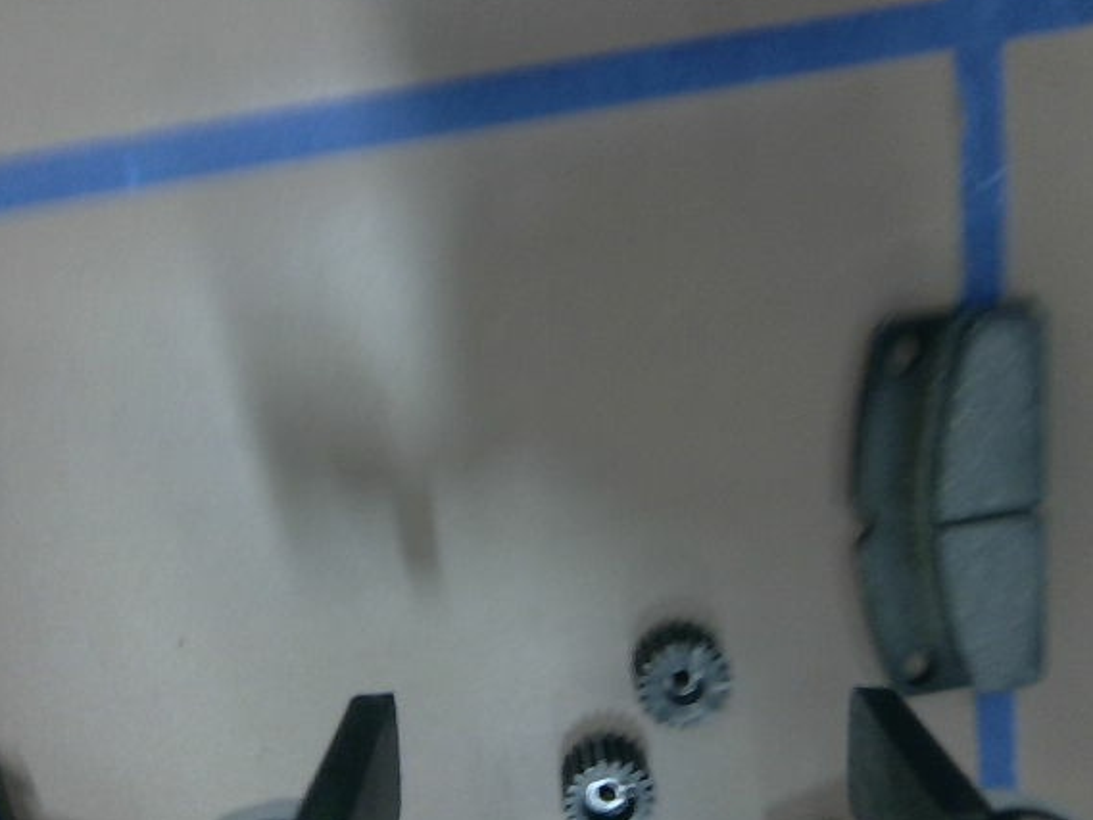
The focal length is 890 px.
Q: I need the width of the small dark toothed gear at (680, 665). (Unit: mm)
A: Approx. 21 mm.
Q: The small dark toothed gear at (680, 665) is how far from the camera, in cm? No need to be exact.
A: Approx. 20 cm.
